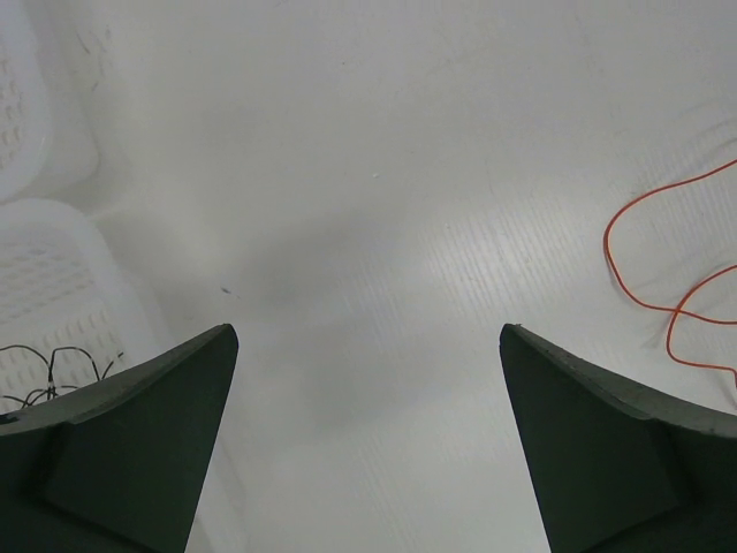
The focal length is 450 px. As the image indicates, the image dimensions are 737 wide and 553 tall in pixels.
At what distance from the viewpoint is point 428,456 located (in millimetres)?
321

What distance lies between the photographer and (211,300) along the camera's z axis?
12.87 inches

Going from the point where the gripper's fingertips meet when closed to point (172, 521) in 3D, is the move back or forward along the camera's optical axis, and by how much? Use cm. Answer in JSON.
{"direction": "back", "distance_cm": 4.6}

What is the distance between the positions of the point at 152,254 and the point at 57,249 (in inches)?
3.06

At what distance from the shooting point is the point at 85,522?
0.074 m

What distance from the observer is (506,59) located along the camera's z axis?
12.42 inches

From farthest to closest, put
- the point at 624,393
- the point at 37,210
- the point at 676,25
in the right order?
the point at 676,25 > the point at 37,210 > the point at 624,393

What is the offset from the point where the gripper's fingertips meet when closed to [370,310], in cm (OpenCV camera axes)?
(0.1, 0.2, 17.2)

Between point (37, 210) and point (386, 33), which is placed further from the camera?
point (386, 33)

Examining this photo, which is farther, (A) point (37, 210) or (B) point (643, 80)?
(B) point (643, 80)

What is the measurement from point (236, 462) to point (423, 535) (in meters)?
0.145

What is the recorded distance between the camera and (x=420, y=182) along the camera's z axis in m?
0.319

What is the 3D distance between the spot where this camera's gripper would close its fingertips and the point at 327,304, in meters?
0.176

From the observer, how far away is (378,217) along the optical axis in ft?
1.052

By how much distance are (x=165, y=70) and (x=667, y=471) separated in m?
0.374

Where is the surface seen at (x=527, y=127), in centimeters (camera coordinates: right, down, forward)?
(11.0, -11.0, 31.5)

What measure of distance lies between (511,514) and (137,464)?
0.301m

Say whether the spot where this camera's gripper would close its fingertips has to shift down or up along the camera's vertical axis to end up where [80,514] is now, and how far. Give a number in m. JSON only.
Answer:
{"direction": "down", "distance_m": 0.020}

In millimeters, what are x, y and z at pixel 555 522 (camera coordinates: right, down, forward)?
(44, 57, 107)

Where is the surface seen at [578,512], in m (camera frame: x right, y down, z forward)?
(0.044, 0.048, 0.095)

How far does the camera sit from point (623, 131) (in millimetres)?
312

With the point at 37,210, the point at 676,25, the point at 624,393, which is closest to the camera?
the point at 624,393

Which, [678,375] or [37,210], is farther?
[678,375]

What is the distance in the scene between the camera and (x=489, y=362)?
0.318 metres

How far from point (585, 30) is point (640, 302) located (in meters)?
0.194

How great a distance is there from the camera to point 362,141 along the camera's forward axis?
0.321 metres

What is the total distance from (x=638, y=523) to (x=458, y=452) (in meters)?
0.260
